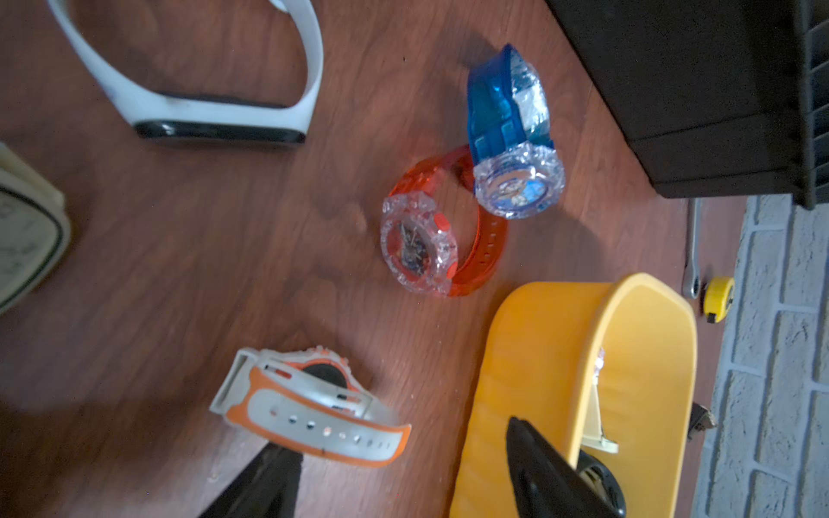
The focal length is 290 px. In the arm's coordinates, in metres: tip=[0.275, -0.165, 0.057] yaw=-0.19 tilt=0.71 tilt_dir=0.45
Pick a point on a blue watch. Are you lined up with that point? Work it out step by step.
Blue watch: at (519, 168)
Going straight down, the gripper lands at: (356, 377)
Offset right in the picture ≈ 0.047 m
Offset up in the picture ≈ 0.082 m
Picture right, in the arm's axes = (cos(yaw), sin(yaw)) = (cos(-0.19), sin(-0.19)) = (0.982, -0.189)
Picture up, in the arm's axes = (-sin(yaw), cos(yaw)) = (0.189, 0.982)
Move = offset right · picture right + offset up · picture up = 0.047 · (0.982, -0.189) + 0.082 · (0.189, 0.982) = (0.062, 0.072) m
New position = tip + move = (0.275, -0.165) + (0.062, 0.072) = (0.337, -0.093) m
Distance to move = √(0.062² + 0.072²) = 0.095 m
Lined up (within 0.02 m)? 0.095 ≥ 0.02, so no
